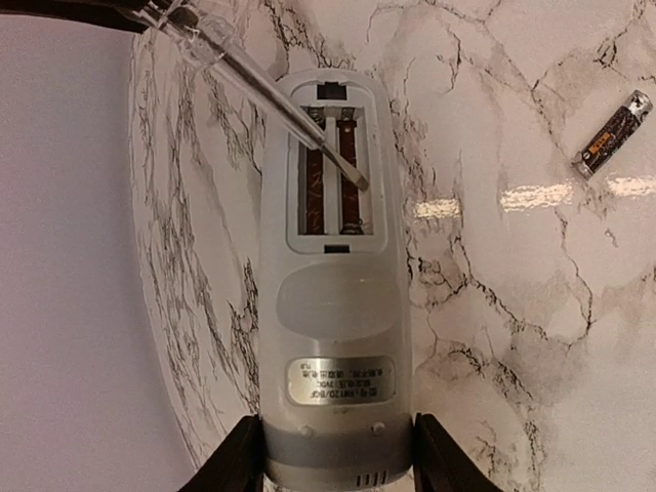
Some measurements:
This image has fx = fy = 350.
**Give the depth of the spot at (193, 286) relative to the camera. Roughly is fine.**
I'd estimate 35 cm.

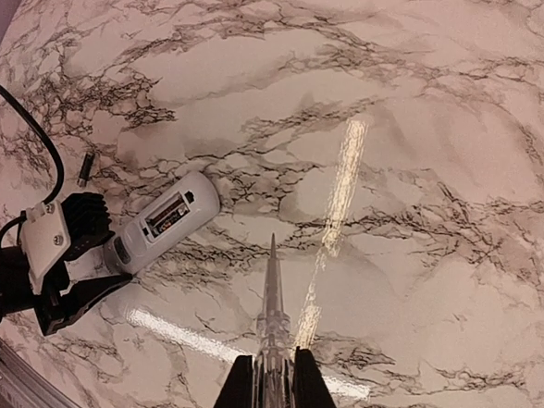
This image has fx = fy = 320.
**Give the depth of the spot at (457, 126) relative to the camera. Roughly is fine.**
I'd estimate 24 cm.

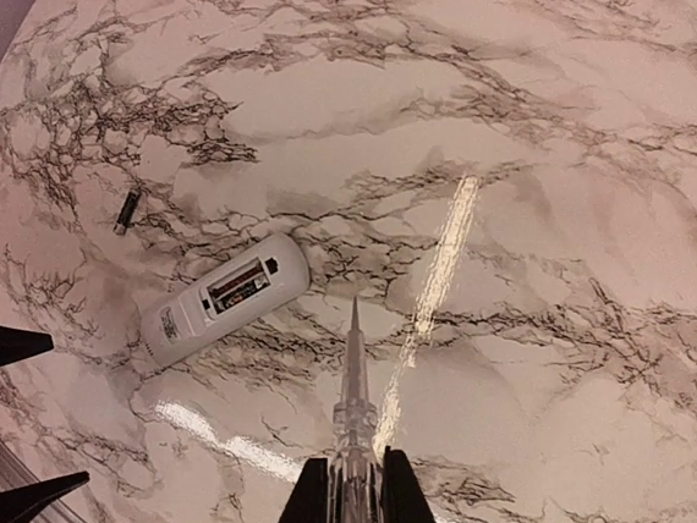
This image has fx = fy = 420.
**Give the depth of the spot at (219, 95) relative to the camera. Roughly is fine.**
I'd estimate 33 cm.

